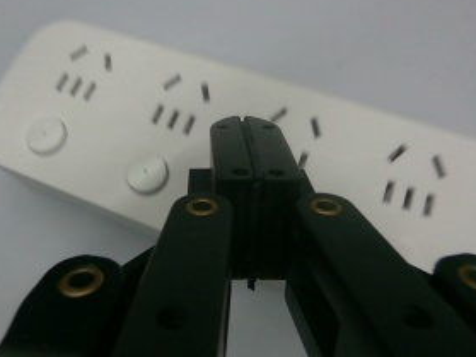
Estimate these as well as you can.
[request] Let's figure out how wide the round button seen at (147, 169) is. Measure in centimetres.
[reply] 1.4 cm.
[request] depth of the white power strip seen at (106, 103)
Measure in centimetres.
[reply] 14.0 cm.
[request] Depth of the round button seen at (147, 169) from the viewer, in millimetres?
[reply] 128 mm.
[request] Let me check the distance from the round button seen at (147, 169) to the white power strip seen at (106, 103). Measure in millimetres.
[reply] 33 mm.
